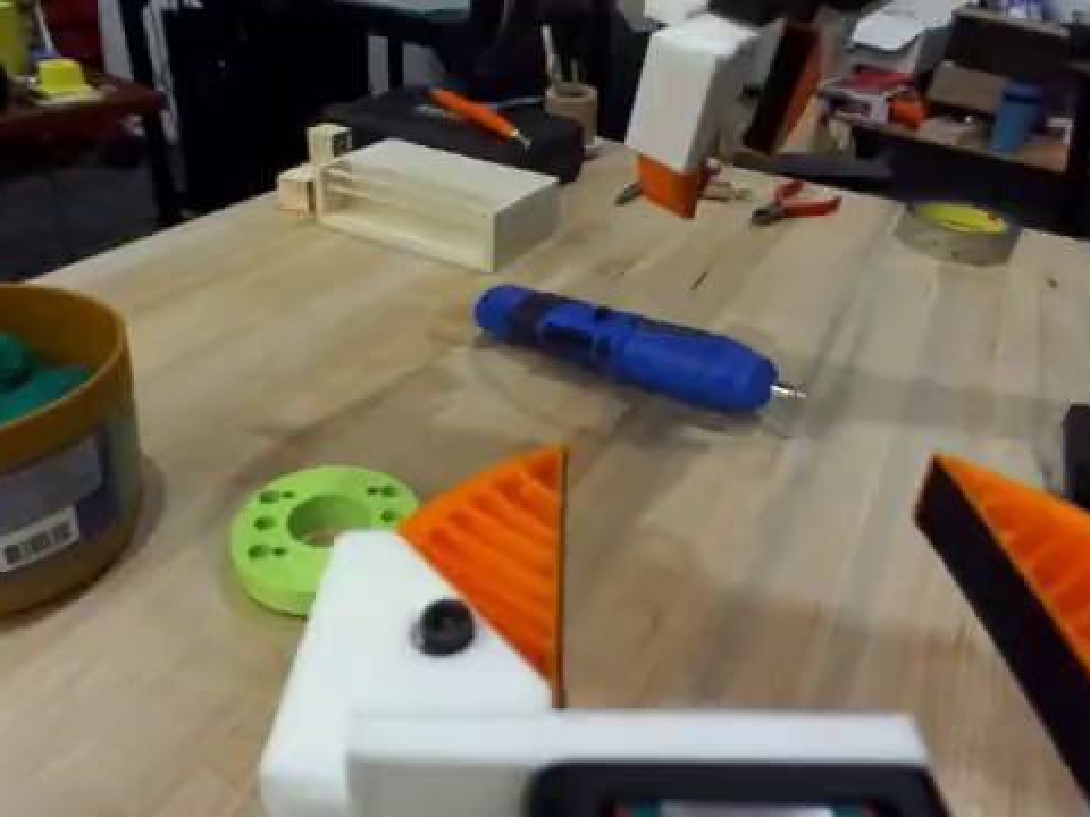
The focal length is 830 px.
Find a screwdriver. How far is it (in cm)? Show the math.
Location: (691, 364)
Edges: (476, 312), (802, 394)
Size in pixels = sqrt((802 - 476)**2 + (394 - 312)**2) = 336 px
True size ~ 22.2 cm
Distance = focal length * true size / size in pixels = 830 * 22.2 / 336 = 54.8 cm
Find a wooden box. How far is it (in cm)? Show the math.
Location: (428, 200)
Edges: (317, 176), (551, 231)
Size in pixels = sqrt((551 - 317)**2 + (231 - 176)**2) = 240 px
True size ~ 21.5 cm
Distance = focal length * true size / size in pixels = 830 * 21.5 / 240 = 74.4 cm
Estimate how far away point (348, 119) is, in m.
0.81
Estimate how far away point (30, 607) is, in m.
0.35
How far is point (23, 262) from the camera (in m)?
2.56
